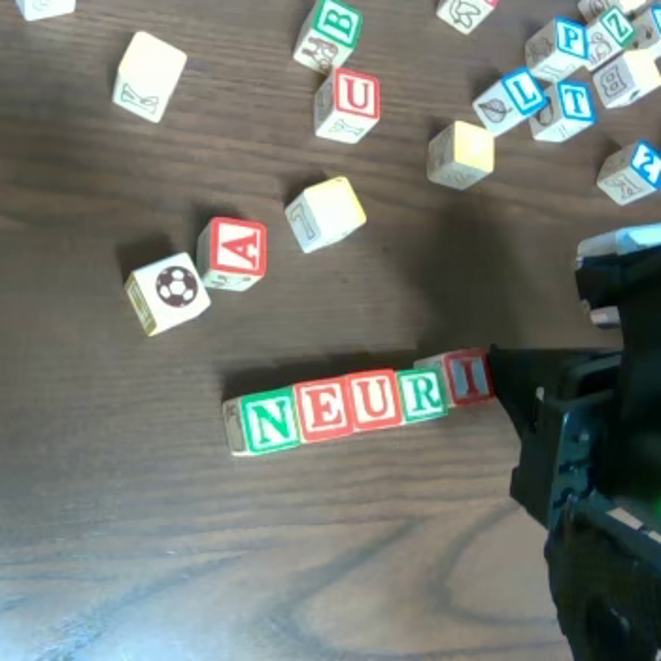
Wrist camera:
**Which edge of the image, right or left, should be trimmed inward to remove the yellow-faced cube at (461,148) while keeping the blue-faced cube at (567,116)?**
left

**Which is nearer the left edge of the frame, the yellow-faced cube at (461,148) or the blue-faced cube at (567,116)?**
the yellow-faced cube

